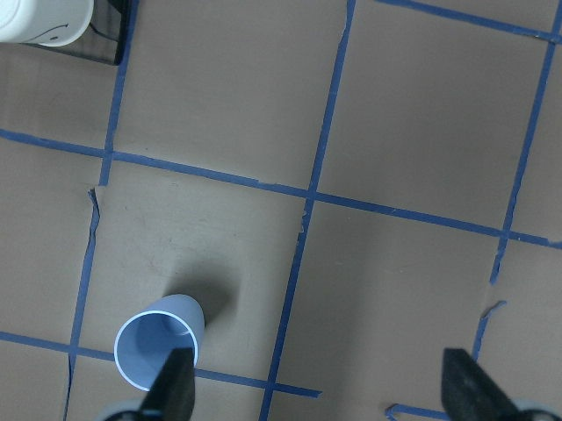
left or right from the gripper to the cup seen at column 139, row 351 = left
forward fingertip travel left to the cup seen at column 139, row 351 (mm) = 245
